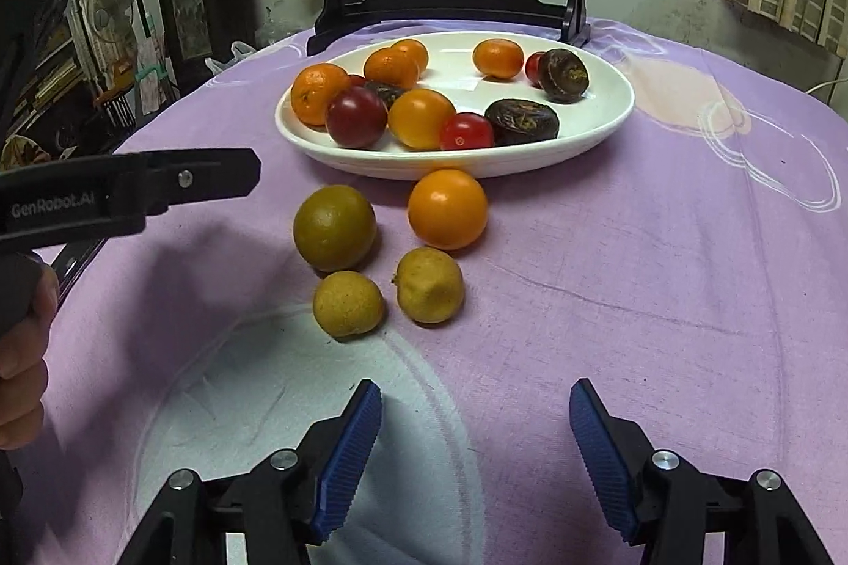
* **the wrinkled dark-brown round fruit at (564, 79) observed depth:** 24.0 cm
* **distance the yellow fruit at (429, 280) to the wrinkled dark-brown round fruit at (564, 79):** 20.2 cm
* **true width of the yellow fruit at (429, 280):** 2.5 cm
